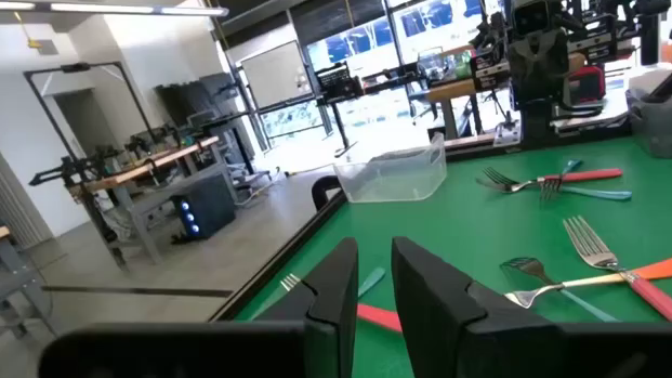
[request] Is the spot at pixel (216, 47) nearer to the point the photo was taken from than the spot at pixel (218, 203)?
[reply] no
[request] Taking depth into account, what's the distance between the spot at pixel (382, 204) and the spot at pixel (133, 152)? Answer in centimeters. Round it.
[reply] ~351 centimetres
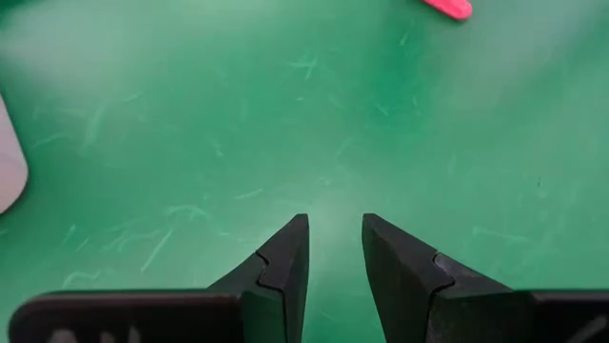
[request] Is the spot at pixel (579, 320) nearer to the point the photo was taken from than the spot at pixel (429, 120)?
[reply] yes
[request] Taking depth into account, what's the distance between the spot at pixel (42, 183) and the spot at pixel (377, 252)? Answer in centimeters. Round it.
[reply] ~22 centimetres
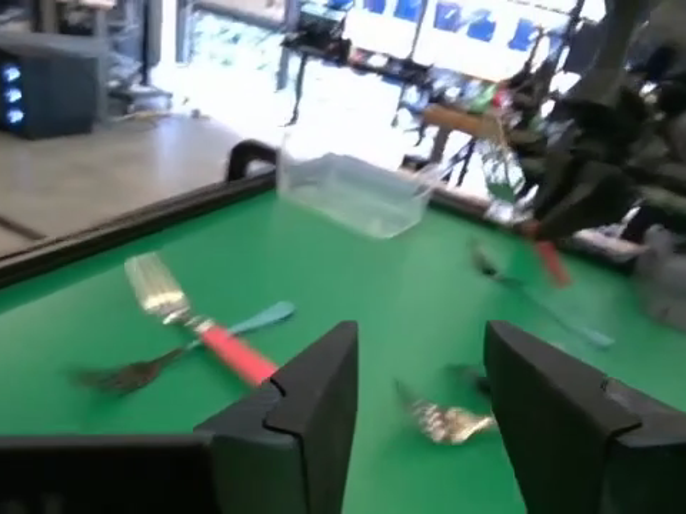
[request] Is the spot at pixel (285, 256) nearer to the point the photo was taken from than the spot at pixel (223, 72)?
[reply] yes
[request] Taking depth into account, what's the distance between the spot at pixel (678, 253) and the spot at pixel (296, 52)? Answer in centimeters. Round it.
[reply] ~411 centimetres
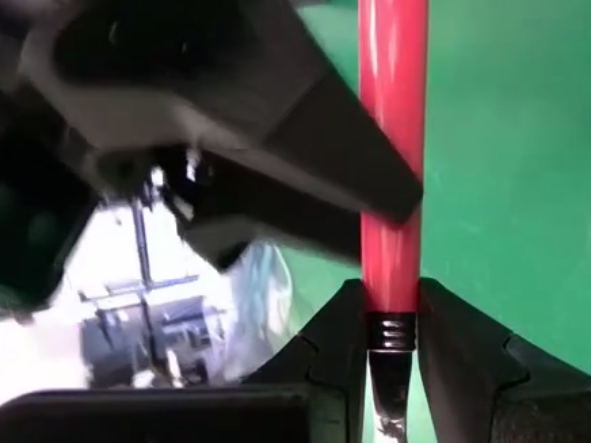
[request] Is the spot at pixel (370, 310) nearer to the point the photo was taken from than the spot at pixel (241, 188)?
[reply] yes
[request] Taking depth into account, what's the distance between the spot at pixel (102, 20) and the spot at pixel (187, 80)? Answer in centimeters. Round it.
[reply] ~2 centimetres
